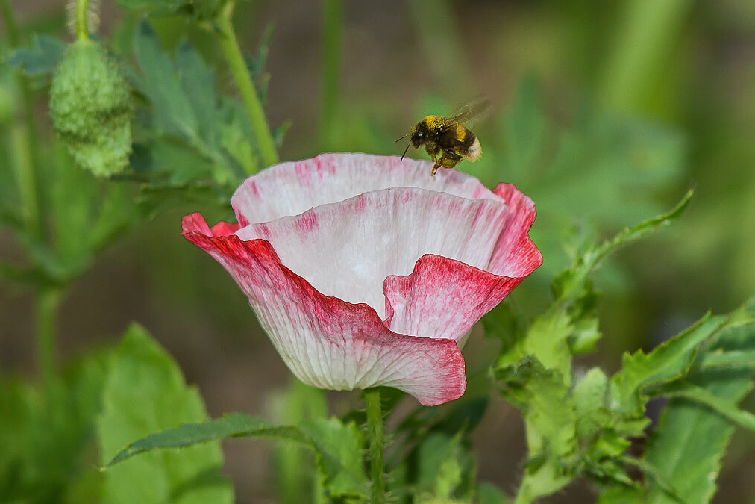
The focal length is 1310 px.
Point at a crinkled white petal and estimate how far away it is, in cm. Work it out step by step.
Pixel: (341, 183)
Edges: (231, 199), (478, 181)
Apparent size = √((478 - 231)² + (199 - 181)²) = 248 px
Actual size ≈ 5.4 cm
Distance from the camera = focal length × actual size / apparent size = 1310 × 5.4 / 248 = 28.5 cm
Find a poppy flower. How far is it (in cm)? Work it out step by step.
Pixel: (372, 266)
Edges: (184, 234), (533, 269)
Apparent size = √((533 - 184)² + (269 - 234)²) = 351 px
Actual size ≈ 7.1 cm
Distance from the camera = focal length × actual size / apparent size = 1310 × 7.1 / 351 = 26.5 cm
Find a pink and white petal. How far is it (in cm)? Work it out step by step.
Pixel: (332, 326)
Edges: (184, 235), (459, 396)
Apparent size = √((459 - 184)² + (396 - 235)²) = 319 px
Actual size ≈ 6.4 cm
Distance from the camera = focal length × actual size / apparent size = 1310 × 6.4 / 319 = 26.3 cm
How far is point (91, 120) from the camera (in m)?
0.31
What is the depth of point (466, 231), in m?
0.27
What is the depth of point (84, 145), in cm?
31.7
